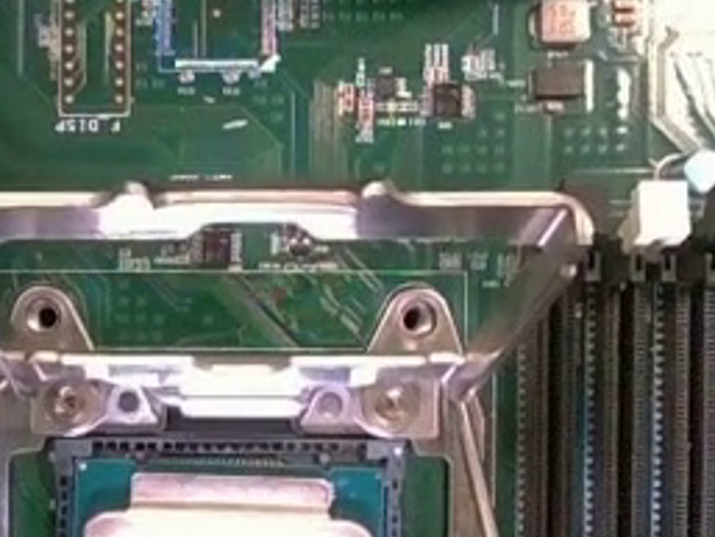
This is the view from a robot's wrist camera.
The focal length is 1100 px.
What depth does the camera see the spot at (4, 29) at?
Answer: 6.4 in
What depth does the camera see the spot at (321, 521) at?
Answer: 6.2 in
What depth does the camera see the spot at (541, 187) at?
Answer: 6.7 in
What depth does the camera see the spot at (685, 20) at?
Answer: 6.9 in
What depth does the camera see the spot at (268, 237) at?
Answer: 6.5 in
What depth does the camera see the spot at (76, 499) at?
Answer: 6.1 in
